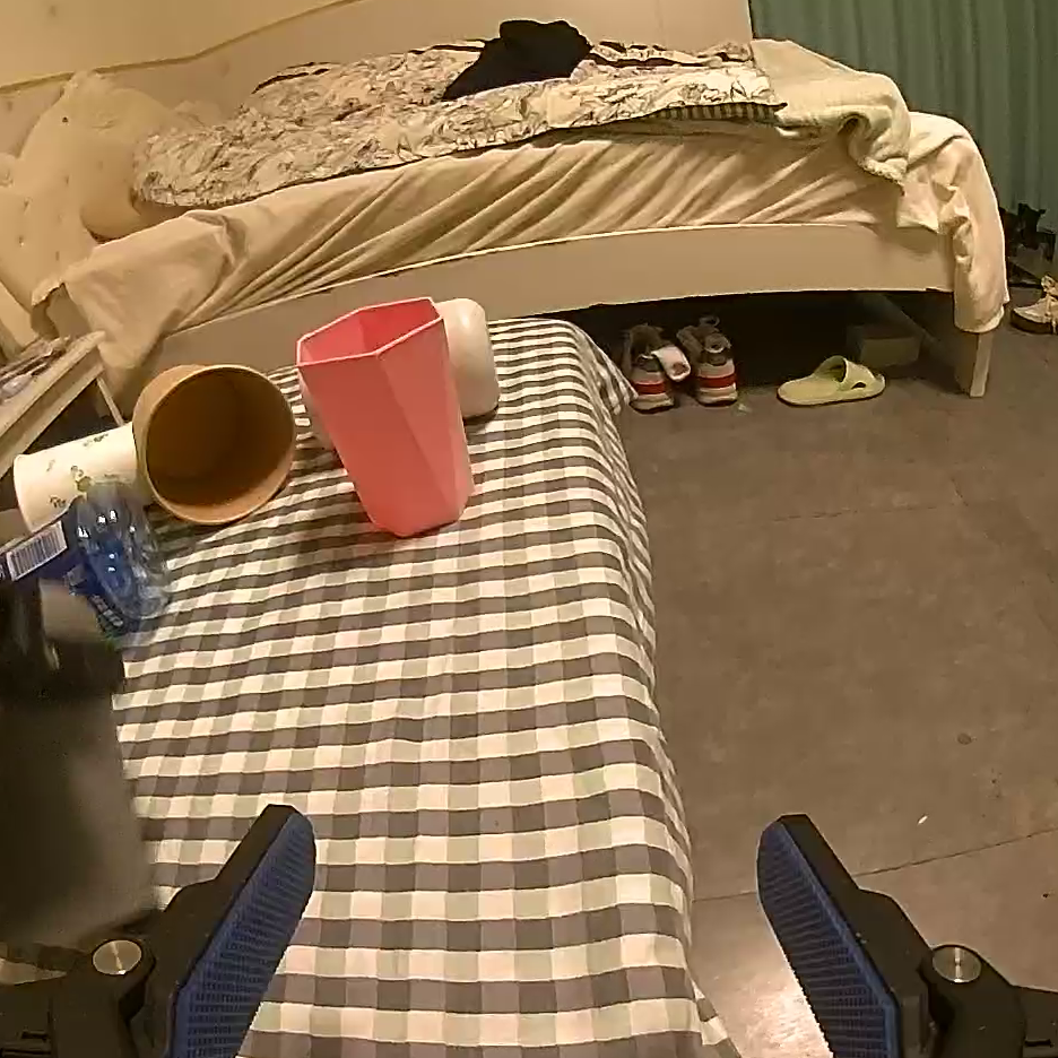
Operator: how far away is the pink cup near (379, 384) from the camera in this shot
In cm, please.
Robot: The pink cup near (379, 384) sits about 25.8 cm away.
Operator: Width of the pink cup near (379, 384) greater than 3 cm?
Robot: yes
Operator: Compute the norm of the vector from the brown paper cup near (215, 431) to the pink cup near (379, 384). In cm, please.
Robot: About 18.9 cm apart.
